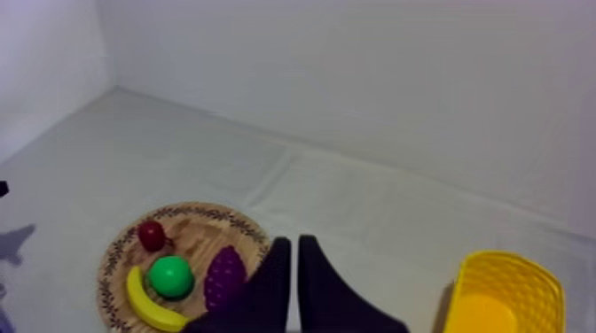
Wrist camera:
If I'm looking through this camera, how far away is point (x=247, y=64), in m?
Roughly 0.710 m from the viewpoint.
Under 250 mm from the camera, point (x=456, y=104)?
no
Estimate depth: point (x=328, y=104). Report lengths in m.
Point (x=328, y=104) sits about 0.685 m away.
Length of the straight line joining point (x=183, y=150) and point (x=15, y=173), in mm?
It's about 478 mm.
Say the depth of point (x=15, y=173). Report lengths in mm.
Roughly 643 mm.
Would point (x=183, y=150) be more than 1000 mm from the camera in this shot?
no
